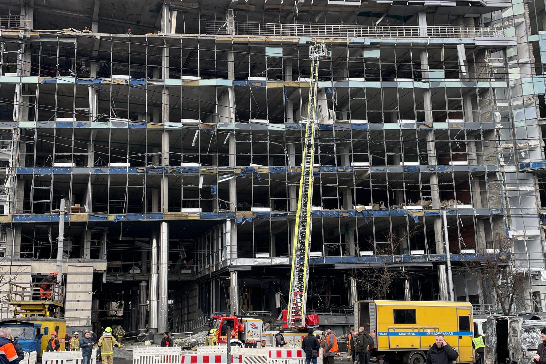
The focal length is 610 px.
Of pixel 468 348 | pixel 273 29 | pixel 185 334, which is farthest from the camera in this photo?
pixel 273 29

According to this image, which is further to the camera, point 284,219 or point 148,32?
point 148,32

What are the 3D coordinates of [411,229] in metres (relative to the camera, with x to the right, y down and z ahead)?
(11.37, 3.88, 49.40)

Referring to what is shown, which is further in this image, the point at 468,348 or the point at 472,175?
the point at 472,175

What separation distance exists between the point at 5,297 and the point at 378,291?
24591 mm

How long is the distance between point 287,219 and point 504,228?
56.2 ft

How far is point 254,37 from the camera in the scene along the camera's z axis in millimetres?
47789

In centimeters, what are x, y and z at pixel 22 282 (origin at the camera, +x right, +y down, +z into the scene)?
(-1710, 688, 4179)

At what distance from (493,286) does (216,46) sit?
2742 centimetres

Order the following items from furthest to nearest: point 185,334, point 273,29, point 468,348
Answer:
point 273,29, point 185,334, point 468,348

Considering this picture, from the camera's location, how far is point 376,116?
53.5m

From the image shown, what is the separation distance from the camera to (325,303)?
50.4 metres

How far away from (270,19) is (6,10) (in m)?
21.3

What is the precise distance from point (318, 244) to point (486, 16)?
1006 inches

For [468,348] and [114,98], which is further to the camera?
[114,98]

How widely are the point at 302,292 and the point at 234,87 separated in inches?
851

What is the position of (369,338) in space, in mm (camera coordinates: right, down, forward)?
(3411, 5569, 21246)

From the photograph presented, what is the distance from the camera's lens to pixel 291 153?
158 ft

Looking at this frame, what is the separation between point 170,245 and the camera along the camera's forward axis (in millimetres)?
55327

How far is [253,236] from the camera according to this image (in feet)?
152

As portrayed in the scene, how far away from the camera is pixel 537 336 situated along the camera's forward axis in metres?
14.7

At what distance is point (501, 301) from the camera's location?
38.1 metres

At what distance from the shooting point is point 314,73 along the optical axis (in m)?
49.1
